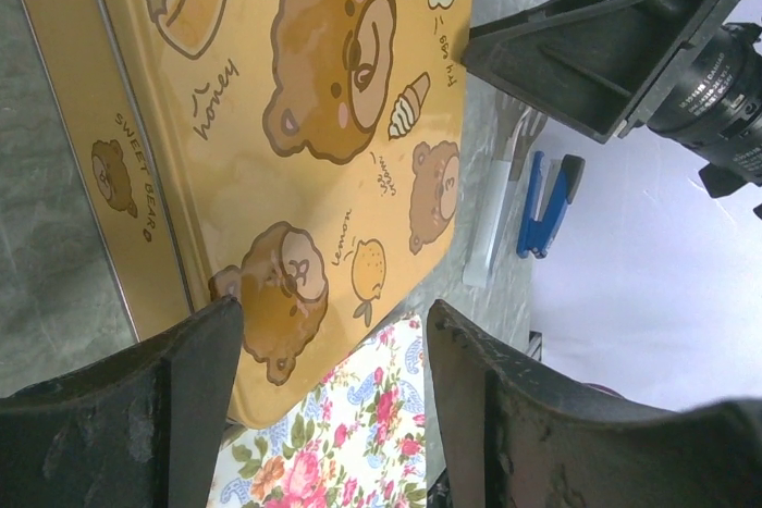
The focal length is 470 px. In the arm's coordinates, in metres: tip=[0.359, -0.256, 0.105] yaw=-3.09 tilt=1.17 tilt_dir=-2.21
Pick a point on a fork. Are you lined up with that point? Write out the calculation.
Fork: pixel (520, 121)
Where the gripper would land if it went straight down: (265, 294)
Error right in the image ≈ 0.388 m
Error up in the image ≈ 0.117 m
Image right, in the arm's axes = (cos(yaw), sin(yaw)) = (cos(-3.09), sin(-3.09)) = (-0.999, -0.052)
Image up, in the arm's axes = (-sin(yaw), cos(yaw)) = (0.052, -0.999)
Move = error right × image right + error up × image up = 0.388 × (-0.999, -0.052) + 0.117 × (0.052, -0.999) = (-0.382, -0.137) m
New position = tip + move = (0.359, -0.256) + (-0.382, -0.137) = (-0.023, -0.393) m
Length of the move = √((-0.382)² + (-0.137)²) = 0.406 m
Lined up (within 0.02 m)? 0.406 ≥ 0.02, so no
